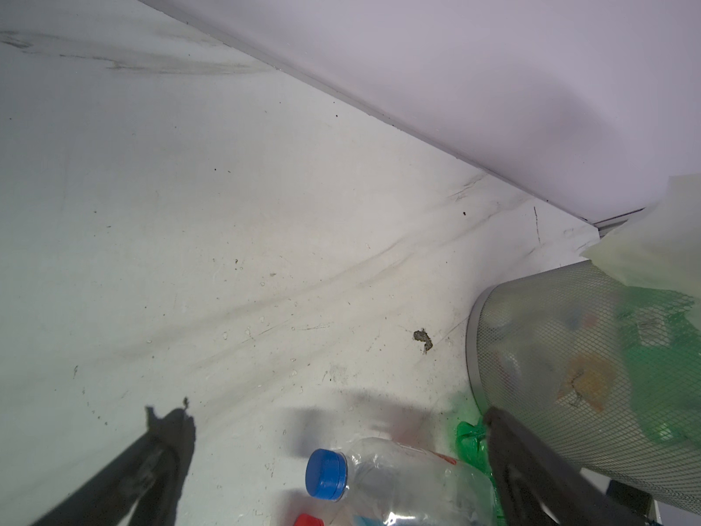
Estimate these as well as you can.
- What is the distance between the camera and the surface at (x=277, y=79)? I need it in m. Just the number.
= 0.329
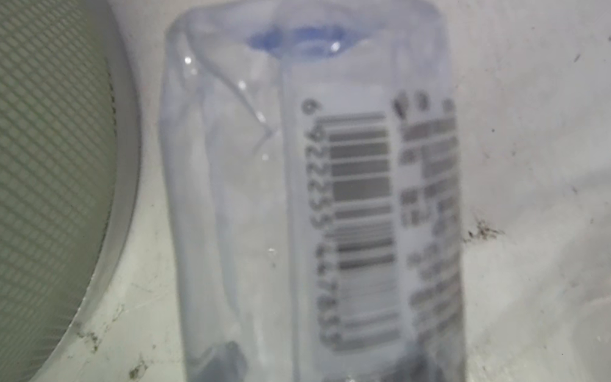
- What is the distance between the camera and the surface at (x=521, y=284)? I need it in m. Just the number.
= 0.147
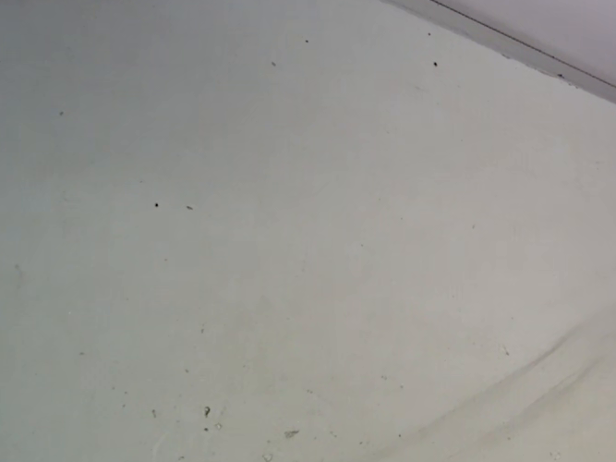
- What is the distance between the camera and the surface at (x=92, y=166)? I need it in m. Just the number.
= 0.298
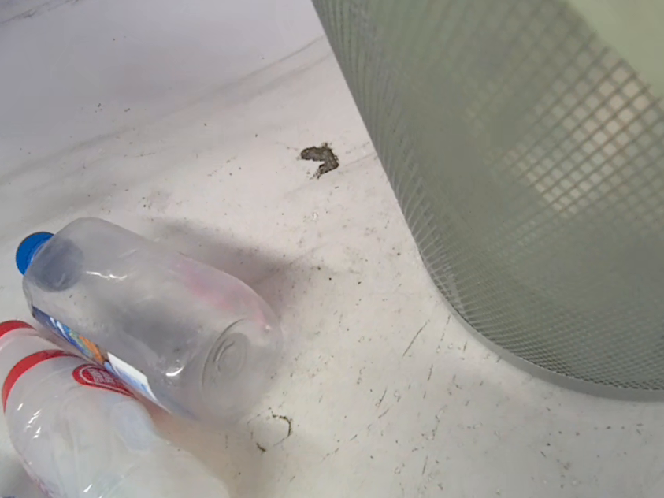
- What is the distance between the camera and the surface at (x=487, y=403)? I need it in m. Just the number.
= 0.235
